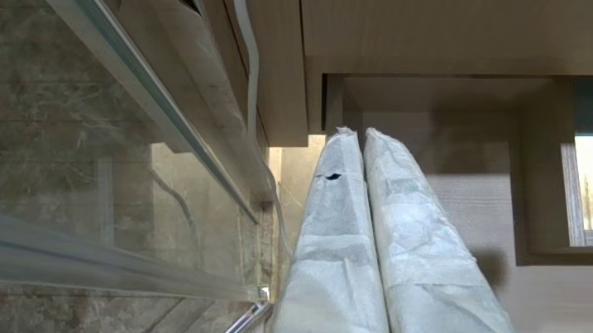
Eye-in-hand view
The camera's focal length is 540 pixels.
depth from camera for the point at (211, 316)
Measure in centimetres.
83.8 cm
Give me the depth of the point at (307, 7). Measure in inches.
15.8 in
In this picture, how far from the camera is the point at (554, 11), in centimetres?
40.0 cm
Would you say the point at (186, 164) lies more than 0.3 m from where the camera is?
yes
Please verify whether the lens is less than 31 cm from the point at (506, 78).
no
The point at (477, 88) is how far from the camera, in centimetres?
61.0 cm
